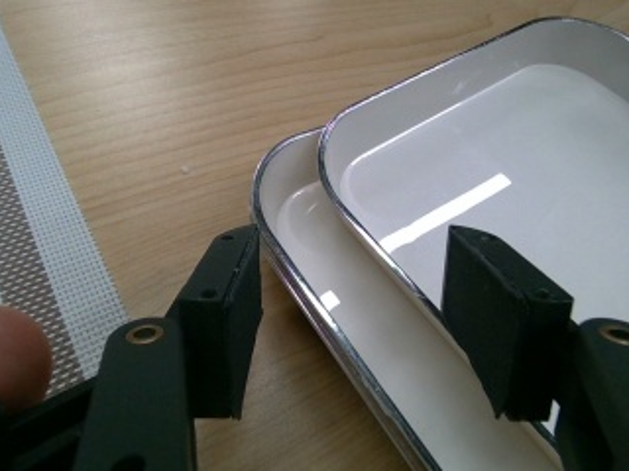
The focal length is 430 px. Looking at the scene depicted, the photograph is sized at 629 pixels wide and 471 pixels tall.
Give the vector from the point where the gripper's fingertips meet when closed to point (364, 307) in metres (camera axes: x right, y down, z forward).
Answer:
(0.003, 0.012, 0.001)

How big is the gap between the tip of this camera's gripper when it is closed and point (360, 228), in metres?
0.01

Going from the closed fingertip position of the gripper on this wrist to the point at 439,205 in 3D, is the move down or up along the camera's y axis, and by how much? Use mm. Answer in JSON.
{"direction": "up", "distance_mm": 19}

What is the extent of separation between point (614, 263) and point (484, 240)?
0.303 ft

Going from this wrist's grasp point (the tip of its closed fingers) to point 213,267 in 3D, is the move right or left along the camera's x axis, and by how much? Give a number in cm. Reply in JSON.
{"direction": "left", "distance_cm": 2.9}

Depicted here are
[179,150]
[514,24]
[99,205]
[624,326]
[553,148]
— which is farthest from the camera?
[514,24]

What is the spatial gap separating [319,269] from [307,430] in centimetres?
4.3

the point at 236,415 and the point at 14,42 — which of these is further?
the point at 14,42

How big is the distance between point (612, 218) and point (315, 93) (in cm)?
13.2

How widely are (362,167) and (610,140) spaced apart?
0.372ft

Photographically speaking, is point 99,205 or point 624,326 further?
point 99,205

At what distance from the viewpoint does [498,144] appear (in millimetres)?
177

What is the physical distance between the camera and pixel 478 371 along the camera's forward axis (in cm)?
8.3

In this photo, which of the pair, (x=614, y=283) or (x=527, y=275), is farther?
(x=614, y=283)

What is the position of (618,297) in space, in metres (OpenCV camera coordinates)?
(0.099, 0.020, 0.137)

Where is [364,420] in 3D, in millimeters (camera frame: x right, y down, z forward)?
(13, 49, 112)

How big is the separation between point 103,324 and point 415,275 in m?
0.09

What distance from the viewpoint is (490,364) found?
0.08 meters

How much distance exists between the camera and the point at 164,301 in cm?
12.1

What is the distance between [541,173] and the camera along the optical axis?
0.560ft

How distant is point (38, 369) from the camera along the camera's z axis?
0.07 metres

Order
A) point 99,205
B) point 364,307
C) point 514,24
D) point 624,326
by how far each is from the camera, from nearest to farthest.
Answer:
point 624,326
point 364,307
point 99,205
point 514,24

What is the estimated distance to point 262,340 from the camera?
12.0 centimetres

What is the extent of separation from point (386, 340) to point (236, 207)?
69mm

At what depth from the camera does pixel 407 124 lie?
17.4 centimetres

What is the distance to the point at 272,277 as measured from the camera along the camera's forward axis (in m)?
0.12

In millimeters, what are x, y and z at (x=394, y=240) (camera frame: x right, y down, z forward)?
(26, 2, 139)
